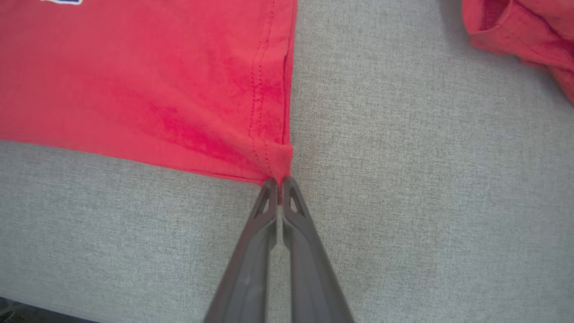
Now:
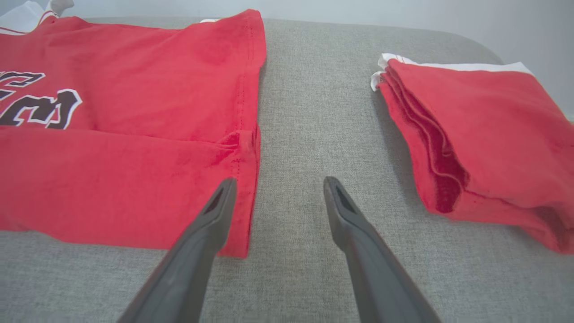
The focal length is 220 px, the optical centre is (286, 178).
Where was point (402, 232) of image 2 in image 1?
[436, 63]
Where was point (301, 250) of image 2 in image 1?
[336, 64]
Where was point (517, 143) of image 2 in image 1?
out of view
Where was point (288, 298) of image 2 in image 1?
[320, 101]
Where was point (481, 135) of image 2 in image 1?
out of view
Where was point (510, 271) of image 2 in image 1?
[530, 115]
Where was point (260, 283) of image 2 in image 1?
[296, 86]
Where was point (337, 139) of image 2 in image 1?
out of view
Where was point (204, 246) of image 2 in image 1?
on the gripper
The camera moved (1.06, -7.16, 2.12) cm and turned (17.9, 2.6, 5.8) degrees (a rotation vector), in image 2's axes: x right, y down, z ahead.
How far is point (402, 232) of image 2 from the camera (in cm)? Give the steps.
Same point in image 1: (436, 63)
Lens distortion: small
Corrected for the turn = (436, 63) rotated by (-17.9, -2.6, -5.8) degrees = (399, 130)
Parallax in y = 130 - 232 = -102 px
Pixels from centre = 130 - 178 = -48 px
Depth = (focal length * move down - pixels from centre * move ahead) / parallax = (220 * (-7.16) - (-48) * 2.12) / (-102) = (-1575.2 - (-101.76)) / (-102) = -1473.44 / (-102) = 14.4 cm
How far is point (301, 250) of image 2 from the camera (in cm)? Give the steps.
Same point in image 1: (336, 64)
Lens distortion: small
Corrected for the turn = (336, 64) rotated by (-17.9, -2.6, -5.8) degrees = (314, 138)
Parallax in y = 138 - 250 = -112 px
Pixels from centre = 138 - 178 = -40 px
Depth = (focal length * move down - pixels from centre * move ahead) / parallax = (220 * (-7.16) - (-40) * 2.12) / (-112) = (-1575.2 - (-84.8)) / (-112) = -1490.4 / (-112) = 13.3 cm
